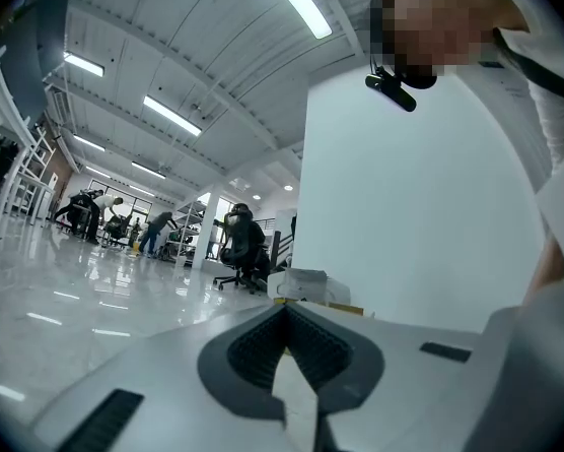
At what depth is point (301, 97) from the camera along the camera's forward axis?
84.28 inches

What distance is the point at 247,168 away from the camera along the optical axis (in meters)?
3.849

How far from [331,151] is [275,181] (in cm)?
389.8

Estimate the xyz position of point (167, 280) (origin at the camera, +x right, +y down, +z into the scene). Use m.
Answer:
(-1.452, 0.693, 1.632)

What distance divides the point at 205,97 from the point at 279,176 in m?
2.854

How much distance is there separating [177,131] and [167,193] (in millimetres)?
3832

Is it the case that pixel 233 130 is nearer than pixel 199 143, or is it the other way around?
pixel 233 130

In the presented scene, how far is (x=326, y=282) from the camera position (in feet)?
2.420

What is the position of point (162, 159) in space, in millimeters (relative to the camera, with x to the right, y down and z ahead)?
(-3873, -2143, 4046)

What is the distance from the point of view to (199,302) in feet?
3.779

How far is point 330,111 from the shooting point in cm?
120.0

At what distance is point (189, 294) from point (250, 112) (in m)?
3.142

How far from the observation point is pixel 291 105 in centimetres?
231.6

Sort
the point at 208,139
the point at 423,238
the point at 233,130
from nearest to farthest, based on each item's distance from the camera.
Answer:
the point at 423,238, the point at 233,130, the point at 208,139

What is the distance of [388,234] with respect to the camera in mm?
662

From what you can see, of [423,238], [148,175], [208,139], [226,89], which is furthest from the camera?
[148,175]

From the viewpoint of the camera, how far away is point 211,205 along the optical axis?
4573mm

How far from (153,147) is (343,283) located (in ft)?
18.404

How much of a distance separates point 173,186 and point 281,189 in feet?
14.546

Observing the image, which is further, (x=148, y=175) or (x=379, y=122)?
(x=148, y=175)

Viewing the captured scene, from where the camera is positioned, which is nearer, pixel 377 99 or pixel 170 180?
pixel 377 99

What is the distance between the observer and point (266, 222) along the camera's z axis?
5444 mm

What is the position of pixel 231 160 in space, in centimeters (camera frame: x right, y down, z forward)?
(-143.1, -184.7, 406.3)
